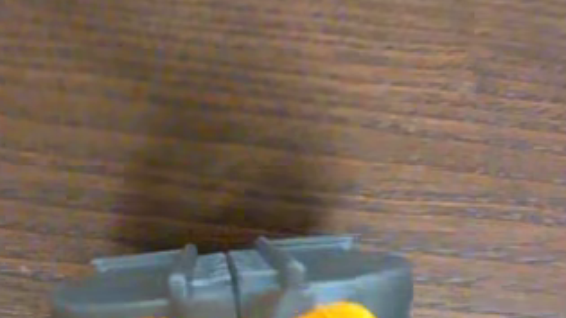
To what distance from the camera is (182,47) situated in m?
0.134

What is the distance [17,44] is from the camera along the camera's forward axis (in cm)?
13.0

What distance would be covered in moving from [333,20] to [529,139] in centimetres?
5.4

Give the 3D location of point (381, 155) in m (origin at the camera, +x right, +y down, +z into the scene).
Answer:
(0.023, -0.001, 0.137)

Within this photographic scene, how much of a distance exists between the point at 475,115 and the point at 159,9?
7.8 centimetres

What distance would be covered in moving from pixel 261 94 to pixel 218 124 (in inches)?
0.48

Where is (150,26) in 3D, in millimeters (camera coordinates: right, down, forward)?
(-31, -31, 133)

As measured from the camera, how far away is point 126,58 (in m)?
0.132

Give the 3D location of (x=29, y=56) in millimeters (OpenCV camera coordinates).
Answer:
(-58, -24, 130)

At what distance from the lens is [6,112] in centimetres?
12.8

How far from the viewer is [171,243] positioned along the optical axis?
0.425ft

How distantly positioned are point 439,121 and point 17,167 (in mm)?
98

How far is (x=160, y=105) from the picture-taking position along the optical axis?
132mm

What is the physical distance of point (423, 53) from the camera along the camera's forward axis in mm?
140

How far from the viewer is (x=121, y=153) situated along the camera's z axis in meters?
0.130

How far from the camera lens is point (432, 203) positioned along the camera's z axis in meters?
0.138

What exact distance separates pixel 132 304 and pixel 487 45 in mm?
105

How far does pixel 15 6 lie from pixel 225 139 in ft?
0.189
